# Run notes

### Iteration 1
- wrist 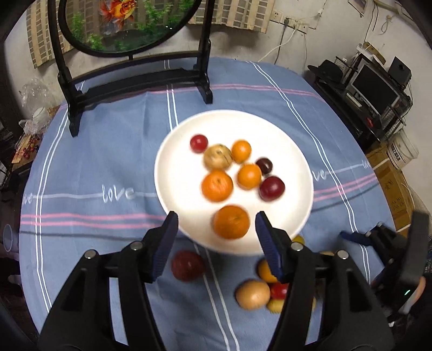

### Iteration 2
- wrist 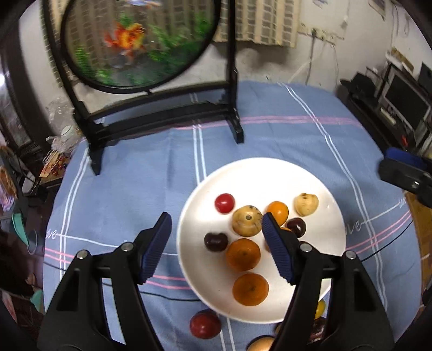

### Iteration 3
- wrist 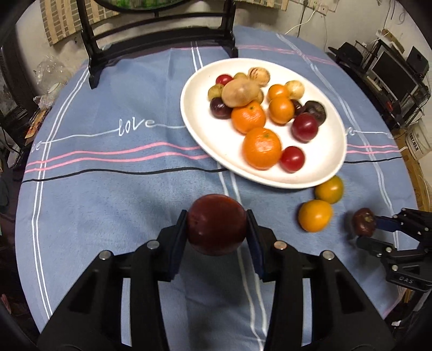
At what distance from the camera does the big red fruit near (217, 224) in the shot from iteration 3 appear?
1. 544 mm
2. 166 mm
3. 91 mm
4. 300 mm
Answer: 3.
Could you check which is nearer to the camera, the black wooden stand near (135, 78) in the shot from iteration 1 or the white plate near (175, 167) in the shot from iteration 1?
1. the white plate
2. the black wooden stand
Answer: 1.
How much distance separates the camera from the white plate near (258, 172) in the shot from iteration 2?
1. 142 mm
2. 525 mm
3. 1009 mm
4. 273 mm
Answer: 4.
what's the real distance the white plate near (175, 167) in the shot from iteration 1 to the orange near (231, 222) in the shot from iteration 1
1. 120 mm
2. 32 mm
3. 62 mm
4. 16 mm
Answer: 1.
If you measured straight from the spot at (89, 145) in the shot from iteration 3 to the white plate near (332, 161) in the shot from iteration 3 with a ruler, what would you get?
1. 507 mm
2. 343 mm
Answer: 2.
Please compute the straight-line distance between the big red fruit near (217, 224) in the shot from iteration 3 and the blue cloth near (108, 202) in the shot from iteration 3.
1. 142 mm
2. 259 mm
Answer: 1.
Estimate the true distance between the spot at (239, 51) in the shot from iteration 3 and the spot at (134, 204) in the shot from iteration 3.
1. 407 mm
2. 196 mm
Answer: 1.
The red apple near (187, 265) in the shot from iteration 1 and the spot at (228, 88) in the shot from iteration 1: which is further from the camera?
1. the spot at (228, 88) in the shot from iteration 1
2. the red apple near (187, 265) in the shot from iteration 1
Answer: 1.
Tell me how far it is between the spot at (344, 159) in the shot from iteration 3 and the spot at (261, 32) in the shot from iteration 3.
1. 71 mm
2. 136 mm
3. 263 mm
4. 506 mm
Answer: 4.
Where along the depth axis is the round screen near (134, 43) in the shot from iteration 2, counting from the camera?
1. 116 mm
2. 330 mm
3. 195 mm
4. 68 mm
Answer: 3.
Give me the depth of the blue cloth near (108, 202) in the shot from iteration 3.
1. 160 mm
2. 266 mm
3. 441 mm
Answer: 1.
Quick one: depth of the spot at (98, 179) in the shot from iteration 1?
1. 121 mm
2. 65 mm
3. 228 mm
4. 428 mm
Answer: 3.
